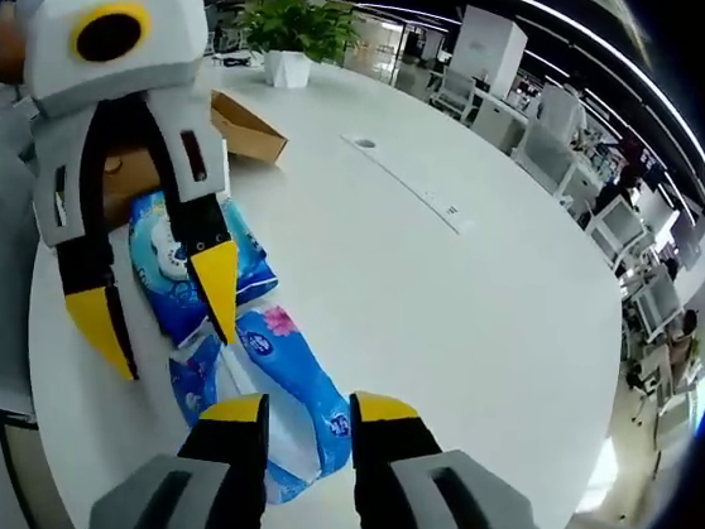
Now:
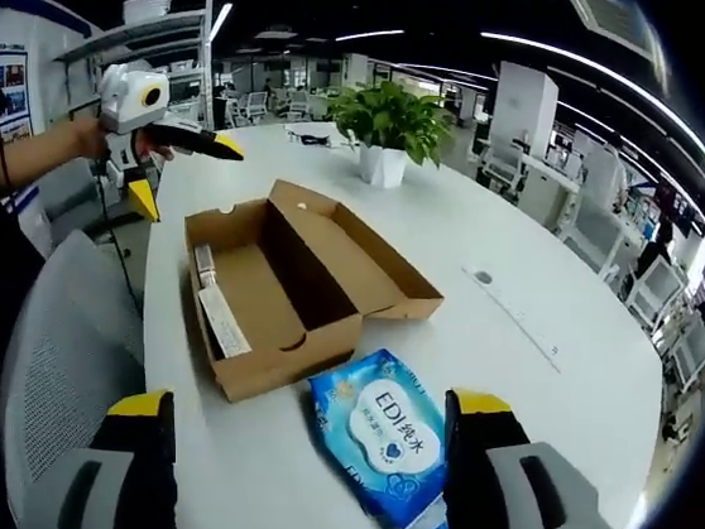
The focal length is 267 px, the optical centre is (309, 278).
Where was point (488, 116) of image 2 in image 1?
[448, 55]
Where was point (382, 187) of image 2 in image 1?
[285, 88]
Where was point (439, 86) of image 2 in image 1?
[402, 27]
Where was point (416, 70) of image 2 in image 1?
[379, 10]
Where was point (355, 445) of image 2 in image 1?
[152, 250]
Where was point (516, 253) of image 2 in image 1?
[421, 136]
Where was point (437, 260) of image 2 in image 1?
[314, 131]
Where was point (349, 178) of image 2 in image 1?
[253, 84]
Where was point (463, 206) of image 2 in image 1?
[370, 101]
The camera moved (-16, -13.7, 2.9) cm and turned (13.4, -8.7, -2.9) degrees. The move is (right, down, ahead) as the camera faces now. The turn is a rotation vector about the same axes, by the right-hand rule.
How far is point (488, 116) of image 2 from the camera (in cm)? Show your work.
Same point in image 1: (448, 55)
Lens distortion: too large to triangulate
Estimated depth ≈ 398.3 cm
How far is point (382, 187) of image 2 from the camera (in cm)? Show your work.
Same point in image 1: (285, 88)
Lens distortion: too large to triangulate
Estimated depth ≈ 75.7 cm
